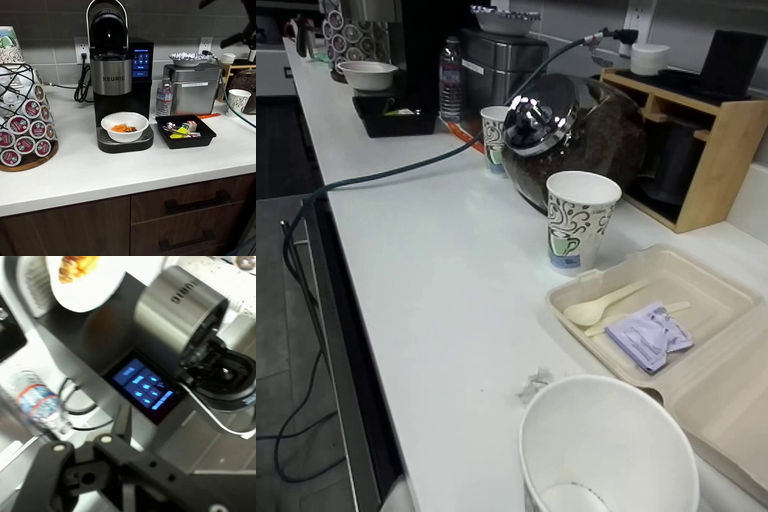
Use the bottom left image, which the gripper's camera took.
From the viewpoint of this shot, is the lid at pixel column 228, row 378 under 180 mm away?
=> nope
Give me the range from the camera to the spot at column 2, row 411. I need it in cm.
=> 52.6
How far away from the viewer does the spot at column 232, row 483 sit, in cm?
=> 8.7
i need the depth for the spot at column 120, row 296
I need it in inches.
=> 19.2
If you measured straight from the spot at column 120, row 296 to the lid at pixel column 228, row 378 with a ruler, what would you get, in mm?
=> 246
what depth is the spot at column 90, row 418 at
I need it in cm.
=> 63.3
